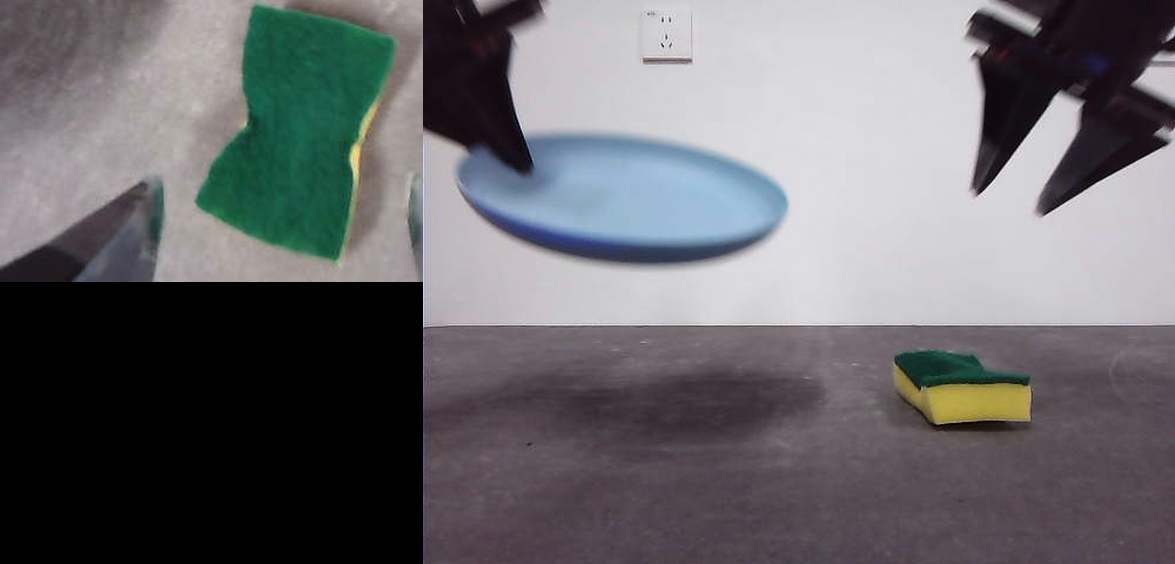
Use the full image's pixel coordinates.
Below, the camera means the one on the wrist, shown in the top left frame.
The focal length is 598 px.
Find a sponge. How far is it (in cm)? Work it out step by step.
Pixel: (302, 132)
Opposite edges: (265, 241), (330, 18)
Size in pixels = sqrt((330 - 265)**2 + (241 - 18)**2) = 232 px
Actual size ~ 10.0 cm
Distance from the camera = focal length * actual size / size in pixels = 598 * 10.0 / 232 = 25.8 cm
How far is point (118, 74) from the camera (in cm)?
31.7
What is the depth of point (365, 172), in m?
0.283
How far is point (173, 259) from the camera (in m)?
0.291
